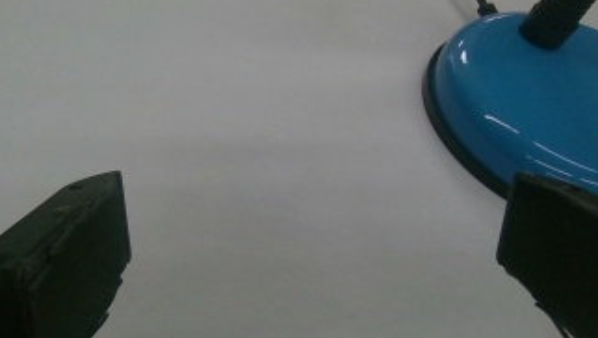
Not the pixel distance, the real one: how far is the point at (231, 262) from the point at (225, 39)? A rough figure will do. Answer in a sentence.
My estimate is 133 mm.
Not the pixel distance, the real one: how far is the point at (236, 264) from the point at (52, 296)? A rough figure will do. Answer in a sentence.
My estimate is 88 mm.
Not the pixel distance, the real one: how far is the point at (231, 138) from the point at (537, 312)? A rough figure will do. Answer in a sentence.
My estimate is 141 mm.
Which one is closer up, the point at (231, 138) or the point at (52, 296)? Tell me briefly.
The point at (52, 296), by the look of it.
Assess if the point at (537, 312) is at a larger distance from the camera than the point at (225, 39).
No
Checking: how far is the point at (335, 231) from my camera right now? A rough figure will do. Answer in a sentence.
It's roughly 161 mm from the lens.
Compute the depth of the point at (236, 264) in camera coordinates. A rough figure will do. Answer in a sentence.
The camera is 145 mm from the point at (236, 264).
